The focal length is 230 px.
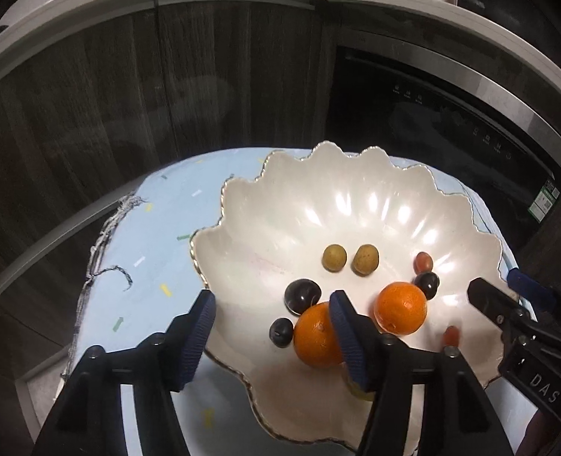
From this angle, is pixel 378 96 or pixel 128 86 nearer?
pixel 128 86

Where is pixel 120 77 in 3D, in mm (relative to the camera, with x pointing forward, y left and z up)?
(237, 245, 239)

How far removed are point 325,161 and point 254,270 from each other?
14.0 cm

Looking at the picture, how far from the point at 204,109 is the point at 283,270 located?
357 mm

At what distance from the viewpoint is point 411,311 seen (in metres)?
0.142

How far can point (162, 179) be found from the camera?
0.291m

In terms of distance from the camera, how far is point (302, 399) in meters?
0.116

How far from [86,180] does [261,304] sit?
1.239ft

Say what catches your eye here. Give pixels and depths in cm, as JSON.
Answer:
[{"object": "light blue cloth", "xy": [155, 243], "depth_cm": 21.8}, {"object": "blueberry", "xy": [281, 331], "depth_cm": 14.8}, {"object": "white scalloped bowl", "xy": [349, 205], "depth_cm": 24.8}]

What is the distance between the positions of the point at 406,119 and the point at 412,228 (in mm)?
321

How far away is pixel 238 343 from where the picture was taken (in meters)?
0.125

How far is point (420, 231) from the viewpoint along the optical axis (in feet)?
0.750

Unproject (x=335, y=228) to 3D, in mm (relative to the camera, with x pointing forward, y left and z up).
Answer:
(241, -59, -1)

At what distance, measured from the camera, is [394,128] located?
447 mm

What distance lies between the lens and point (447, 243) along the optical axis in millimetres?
208

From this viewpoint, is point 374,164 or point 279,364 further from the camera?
point 374,164

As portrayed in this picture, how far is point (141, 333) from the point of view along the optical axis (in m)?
0.155

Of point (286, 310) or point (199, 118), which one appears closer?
point (286, 310)
